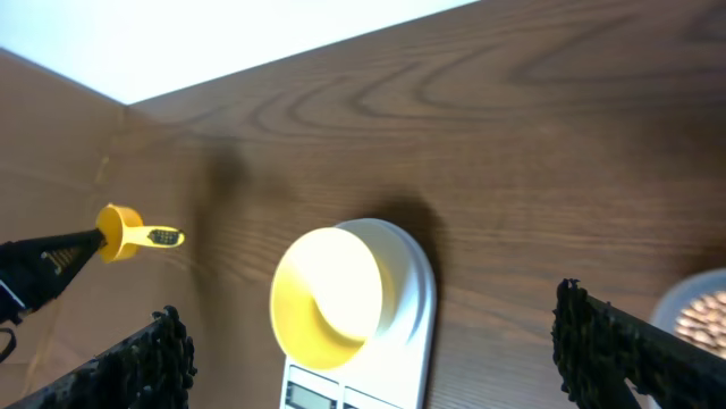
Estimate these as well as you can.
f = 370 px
If the yellow scoop at (119,223) were slid sideways to the nearer side edge of the photo, which edge would it reach, right or left?
=> left
Suppose a fan blew on the yellow scoop at (119,223) from the side that faces the centre of the picture. Which way would it get pushed, right or left?
=> left
